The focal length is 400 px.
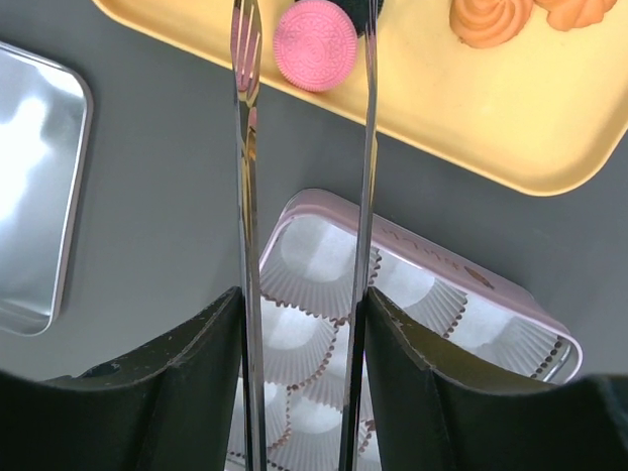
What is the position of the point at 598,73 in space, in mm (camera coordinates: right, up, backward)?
(157, 90, -217)

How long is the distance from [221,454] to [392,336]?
5.7 centimetres

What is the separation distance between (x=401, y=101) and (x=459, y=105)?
0.033 meters

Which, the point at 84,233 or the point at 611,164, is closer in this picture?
the point at 611,164

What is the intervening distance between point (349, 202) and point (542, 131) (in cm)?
11.8

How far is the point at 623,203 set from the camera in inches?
9.43

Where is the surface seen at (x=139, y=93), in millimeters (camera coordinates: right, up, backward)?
(-103, 84, -232)

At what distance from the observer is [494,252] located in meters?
0.253

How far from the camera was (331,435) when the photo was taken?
0.291 metres

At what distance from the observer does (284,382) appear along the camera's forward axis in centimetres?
25.0

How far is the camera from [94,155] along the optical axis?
0.244 m

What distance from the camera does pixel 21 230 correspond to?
260mm

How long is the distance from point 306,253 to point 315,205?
0.182ft

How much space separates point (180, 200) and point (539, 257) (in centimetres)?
23.3

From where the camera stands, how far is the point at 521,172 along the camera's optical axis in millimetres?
235

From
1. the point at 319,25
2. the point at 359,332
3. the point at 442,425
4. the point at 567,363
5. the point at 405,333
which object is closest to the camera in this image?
the point at 442,425

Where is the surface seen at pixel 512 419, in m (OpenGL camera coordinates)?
(0.024, -0.022, -0.046)

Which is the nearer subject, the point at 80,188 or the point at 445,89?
the point at 445,89

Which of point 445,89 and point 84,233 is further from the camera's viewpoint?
point 84,233

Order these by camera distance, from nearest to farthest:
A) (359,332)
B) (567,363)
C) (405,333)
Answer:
(405,333)
(359,332)
(567,363)

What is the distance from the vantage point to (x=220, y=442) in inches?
4.11

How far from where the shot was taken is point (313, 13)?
0.194 meters

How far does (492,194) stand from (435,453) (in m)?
0.208
